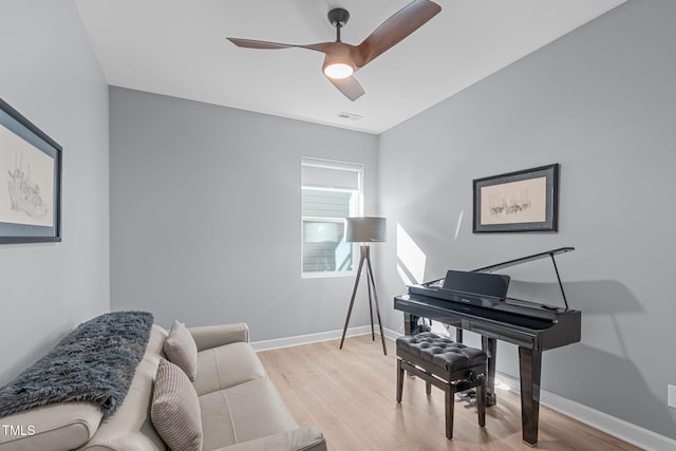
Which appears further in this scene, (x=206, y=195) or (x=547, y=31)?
(x=206, y=195)

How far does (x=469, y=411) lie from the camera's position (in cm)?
247

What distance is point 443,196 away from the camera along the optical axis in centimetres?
356

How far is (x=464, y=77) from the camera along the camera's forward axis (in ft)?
10.1

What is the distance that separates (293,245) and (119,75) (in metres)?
2.42

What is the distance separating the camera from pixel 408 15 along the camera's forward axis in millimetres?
1677

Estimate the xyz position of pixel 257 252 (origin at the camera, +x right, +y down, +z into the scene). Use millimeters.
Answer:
(-950, 323, 3865)

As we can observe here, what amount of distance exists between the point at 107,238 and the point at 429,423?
10.6ft

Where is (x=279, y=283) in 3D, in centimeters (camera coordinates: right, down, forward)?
(-71, 70, 398)

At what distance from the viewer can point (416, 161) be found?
12.9ft

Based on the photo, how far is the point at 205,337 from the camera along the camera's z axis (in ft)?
8.46

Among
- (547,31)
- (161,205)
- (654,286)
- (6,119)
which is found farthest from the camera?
(161,205)

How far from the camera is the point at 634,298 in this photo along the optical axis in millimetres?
2086

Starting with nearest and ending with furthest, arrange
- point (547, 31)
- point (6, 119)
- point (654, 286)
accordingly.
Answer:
point (6, 119), point (654, 286), point (547, 31)

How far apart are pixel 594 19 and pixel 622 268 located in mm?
1717

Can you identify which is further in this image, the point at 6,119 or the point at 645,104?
the point at 645,104

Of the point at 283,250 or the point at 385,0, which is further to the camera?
the point at 283,250

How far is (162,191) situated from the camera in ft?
11.2

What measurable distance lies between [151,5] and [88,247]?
1.73 m

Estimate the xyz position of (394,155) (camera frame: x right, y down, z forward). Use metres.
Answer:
(0.75, -0.92, 4.34)

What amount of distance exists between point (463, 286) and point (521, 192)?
0.92m

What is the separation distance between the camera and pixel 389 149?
14.6 ft

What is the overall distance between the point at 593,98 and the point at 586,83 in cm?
12
